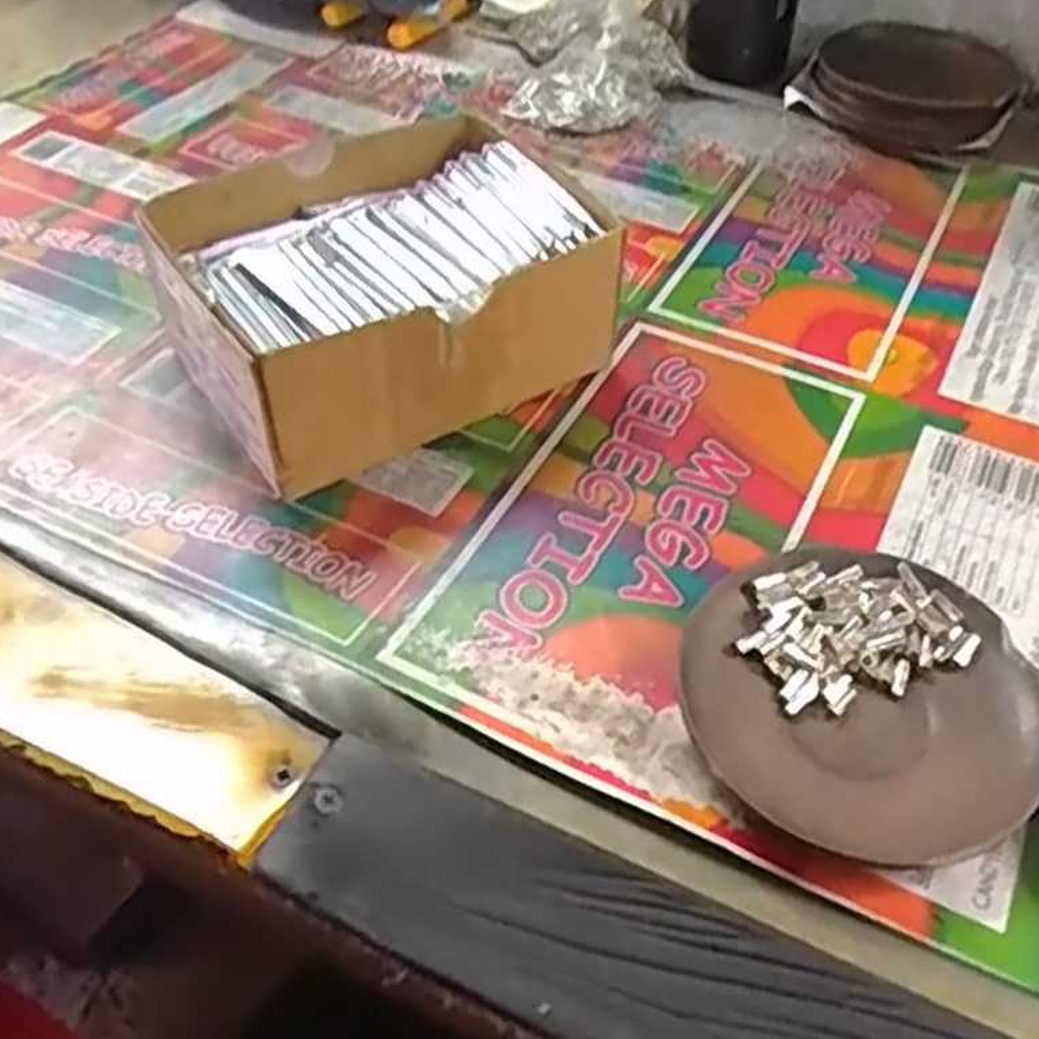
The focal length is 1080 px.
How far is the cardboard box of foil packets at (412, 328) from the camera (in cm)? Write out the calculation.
Opposite edges: (185, 371), (614, 220)
Physical size: about 18.6 cm
Size in pixels = sqrt((614 - 185)^2 + (371 - 220)^2) = 455 px
Distance from the camera = focal length * physical size / size in pixels = 1080 * 18.6 / 455 = 44.1 cm
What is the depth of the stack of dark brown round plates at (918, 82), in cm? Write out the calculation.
Opposite edges: (784, 93), (1022, 92)
Physical size: about 14.2 cm
Size in pixels = sqrt((1022 - 784)^2 + (93 - 92)^2) = 238 px
Distance from the camera = focal length * physical size / size in pixels = 1080 * 14.2 / 238 = 64.4 cm
